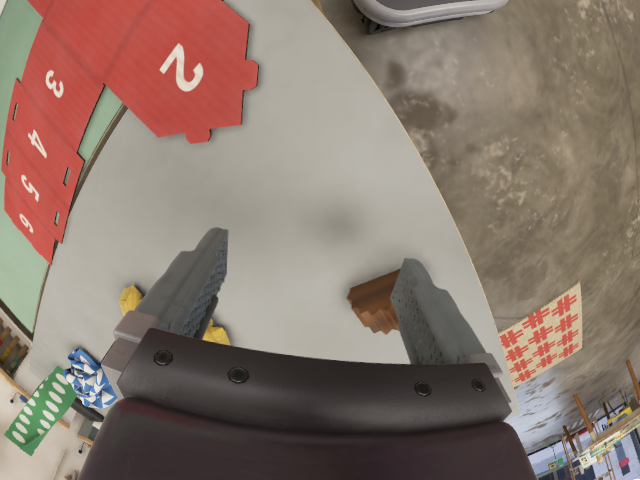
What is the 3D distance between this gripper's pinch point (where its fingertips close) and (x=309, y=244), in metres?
0.073

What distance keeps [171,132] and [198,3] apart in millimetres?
94

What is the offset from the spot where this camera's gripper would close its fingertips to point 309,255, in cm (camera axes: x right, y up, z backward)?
(-0.6, 0.2, -7.8)

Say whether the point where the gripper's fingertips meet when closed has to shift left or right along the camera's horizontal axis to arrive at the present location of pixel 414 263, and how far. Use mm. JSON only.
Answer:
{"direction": "right", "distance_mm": 53}

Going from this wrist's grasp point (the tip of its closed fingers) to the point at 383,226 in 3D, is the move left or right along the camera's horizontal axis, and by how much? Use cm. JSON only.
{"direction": "right", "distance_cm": 5.1}

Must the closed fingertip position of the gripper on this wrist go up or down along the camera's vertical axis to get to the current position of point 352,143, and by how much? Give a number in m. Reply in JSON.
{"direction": "up", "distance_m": 0.078}

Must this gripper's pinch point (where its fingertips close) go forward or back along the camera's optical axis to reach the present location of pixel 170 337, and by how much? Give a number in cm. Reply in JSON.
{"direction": "back", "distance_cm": 9.3}

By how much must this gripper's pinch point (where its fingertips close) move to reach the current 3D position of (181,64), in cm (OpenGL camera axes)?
(-9.0, 13.2, 0.3)

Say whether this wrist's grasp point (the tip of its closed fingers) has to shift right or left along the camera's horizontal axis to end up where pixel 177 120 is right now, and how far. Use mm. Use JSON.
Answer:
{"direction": "left", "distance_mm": 98}

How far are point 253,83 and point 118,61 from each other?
0.115m

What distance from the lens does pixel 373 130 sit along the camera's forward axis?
0.173m

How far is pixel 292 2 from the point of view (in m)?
0.130

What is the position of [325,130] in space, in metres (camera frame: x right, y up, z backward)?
(0.004, 0.071, -0.175)

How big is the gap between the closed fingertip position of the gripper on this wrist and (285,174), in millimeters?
76

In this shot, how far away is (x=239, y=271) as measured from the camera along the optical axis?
0.247m

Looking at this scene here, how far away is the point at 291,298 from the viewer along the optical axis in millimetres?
259

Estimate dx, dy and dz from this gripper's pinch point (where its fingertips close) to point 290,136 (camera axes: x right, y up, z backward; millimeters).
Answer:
(-16, 83, -26)

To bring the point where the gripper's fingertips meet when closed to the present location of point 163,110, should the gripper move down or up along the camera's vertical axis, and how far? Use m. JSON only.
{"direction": "up", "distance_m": 0.107}

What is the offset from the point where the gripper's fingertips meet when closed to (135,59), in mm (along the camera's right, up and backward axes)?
(-130, 144, 7)

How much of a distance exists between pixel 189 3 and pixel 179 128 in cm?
9.1
